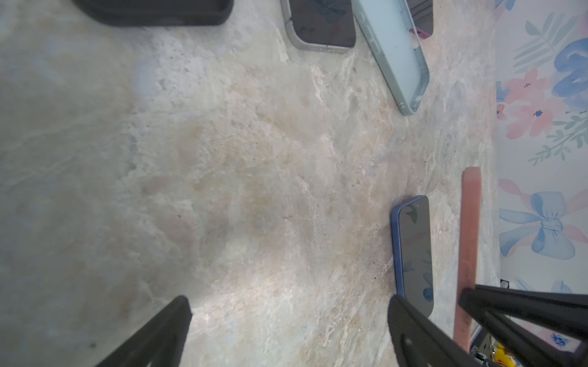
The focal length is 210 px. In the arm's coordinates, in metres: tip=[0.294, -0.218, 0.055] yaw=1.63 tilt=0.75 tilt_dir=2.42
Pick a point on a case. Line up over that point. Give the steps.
Case: pixel (469, 237)
Where the gripper would land: (248, 276)
Gap right in the image ≈ 0.139 m
Gap up in the image ≈ 0.019 m
Image right, in the arm's axes = (cos(yaw), sin(yaw)) = (cos(1.63), sin(1.63)) = (-0.059, 0.998)
Image up, in the arm's axes = (-sin(yaw), cos(yaw)) = (-0.998, -0.059)
Move = gap right × image right + gap up × image up = 0.139 × (-0.059, 0.998) + 0.019 × (-0.998, -0.059) = (-0.027, 0.138) m
Goal = tip + move = (0.294, -0.218) + (-0.027, 0.138) = (0.267, -0.080) m
Length of the move = √((-0.027)² + 0.138²) = 0.141 m
Lined up already (within 0.02 m)? 0.141 ≥ 0.02, so no
